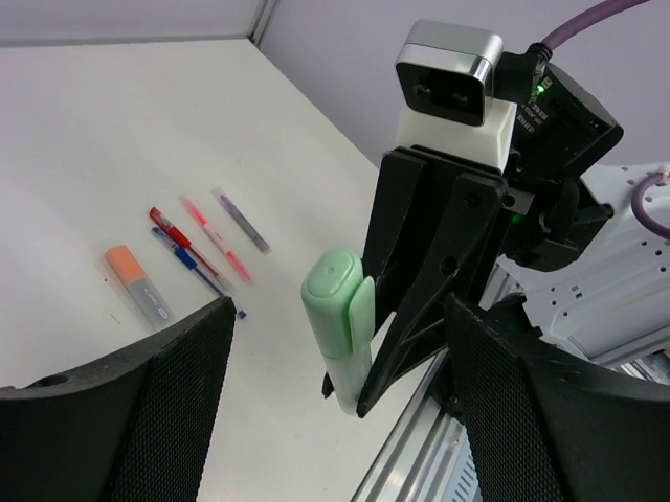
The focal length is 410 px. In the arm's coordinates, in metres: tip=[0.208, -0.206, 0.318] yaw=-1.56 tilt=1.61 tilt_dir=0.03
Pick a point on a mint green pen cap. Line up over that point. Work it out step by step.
Mint green pen cap: pixel (333, 279)
Where the gripper would land: (336, 304)
Gap right in the image ≈ -0.012 m
Gap up in the image ≈ -0.007 m (measured in the arm's xy plane; from this camera angle, the point appears above the landing spot)
Image right, in the arm's axes = (cos(yaw), sin(yaw)) = (cos(-1.56), sin(-1.56)) = (0.011, -1.000)
Image up, in the arm's axes = (-sin(yaw), cos(yaw)) = (1.000, 0.011)
Move = gap right × image right + gap up × image up = -0.012 × (0.011, -1.000) + (-0.007) × (1.000, 0.011) = (-0.007, 0.012) m
Goal = tip + move = (0.208, -0.206) + (-0.007, 0.012) = (0.201, -0.194) m
Length of the move = √((-0.007)² + 0.012²) = 0.014 m
Lined up before moving (within 0.02 m)? 0.014 < 0.02, so yes
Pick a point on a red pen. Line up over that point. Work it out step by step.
Red pen: pixel (163, 224)
Where the gripper would land: (336, 304)
Gap right in the image ≈ -0.078 m
Gap up in the image ≈ 0.271 m
Image right, in the arm's axes = (cos(yaw), sin(yaw)) = (cos(-1.56), sin(-1.56)) = (0.011, -1.000)
Image up, in the arm's axes = (-sin(yaw), cos(yaw)) = (1.000, 0.011)
Move = gap right × image right + gap up × image up = -0.078 × (0.011, -1.000) + 0.271 × (1.000, 0.011) = (0.270, 0.081) m
Goal = tip + move = (0.208, -0.206) + (0.270, 0.081) = (0.478, -0.125) m
Length of the move = √(0.270² + 0.081²) = 0.282 m
Lined up before moving (within 0.02 m)? 0.282 ≥ 0.02, so no
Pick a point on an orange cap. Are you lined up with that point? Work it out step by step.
Orange cap: pixel (119, 256)
Where the gripper would land: (336, 304)
Gap right in the image ≈ -0.107 m
Gap up in the image ≈ 0.201 m
Image right, in the arm's axes = (cos(yaw), sin(yaw)) = (cos(-1.56), sin(-1.56)) = (0.011, -1.000)
Image up, in the arm's axes = (-sin(yaw), cos(yaw)) = (1.000, 0.011)
Move = gap right × image right + gap up × image up = -0.107 × (0.011, -1.000) + 0.201 × (1.000, 0.011) = (0.200, 0.109) m
Goal = tip + move = (0.208, -0.206) + (0.200, 0.109) = (0.408, -0.097) m
Length of the move = √(0.200² + 0.109²) = 0.228 m
Lined up (within 0.02 m)? 0.228 ≥ 0.02, so no
